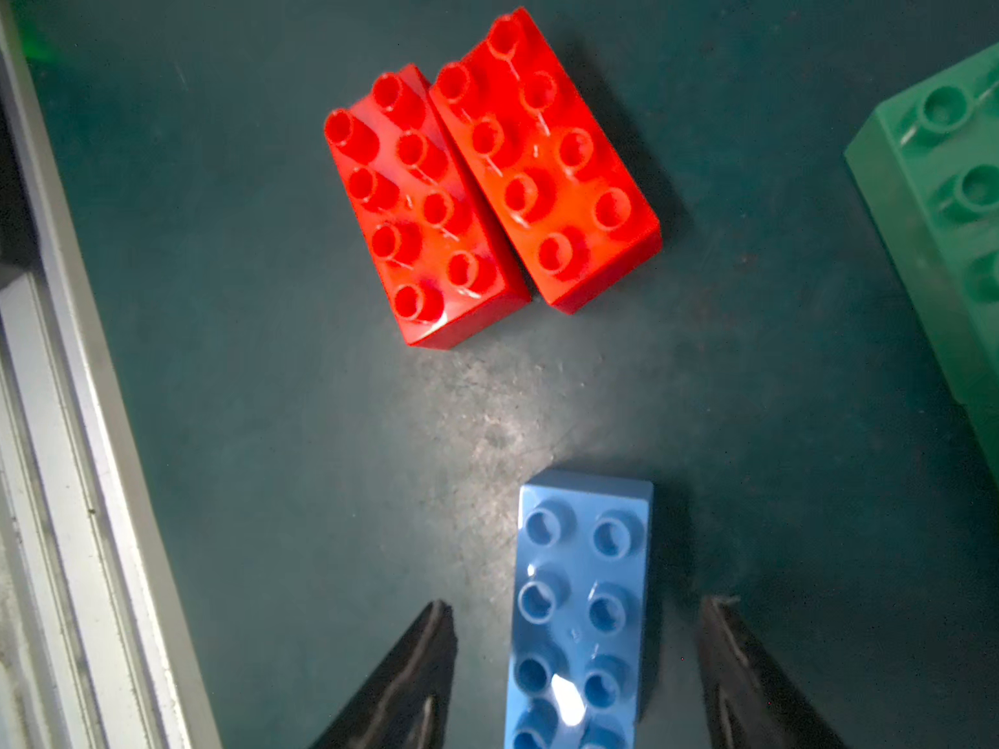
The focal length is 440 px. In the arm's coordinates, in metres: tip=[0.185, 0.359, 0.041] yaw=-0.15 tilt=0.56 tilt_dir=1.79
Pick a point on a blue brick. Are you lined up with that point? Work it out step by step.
Blue brick: at (578, 537)
Spot straight below the gripper: (565, 620)
Offset right in the picture ≈ 0.003 m
Offset up in the picture ≈ 0.018 m
Picture right, in the arm's axes = (cos(yaw), sin(yaw)) = (cos(-0.15), sin(-0.15)) = (0.989, -0.149)
Picture up, in the arm's axes = (-sin(yaw), cos(yaw)) = (0.149, 0.989)
Move = offset right · picture right + offset up · picture up = 0.003 · (0.989, -0.149) + 0.018 · (0.149, 0.989) = (0.006, 0.017) m
New position = tip + move = (0.185, 0.359) + (0.006, 0.017) = (0.191, 0.376) m
Distance to move = √(0.006² + 0.017²) = 0.018 m
Lined up (within 0.02 m)? 0.018 < 0.02, so yes
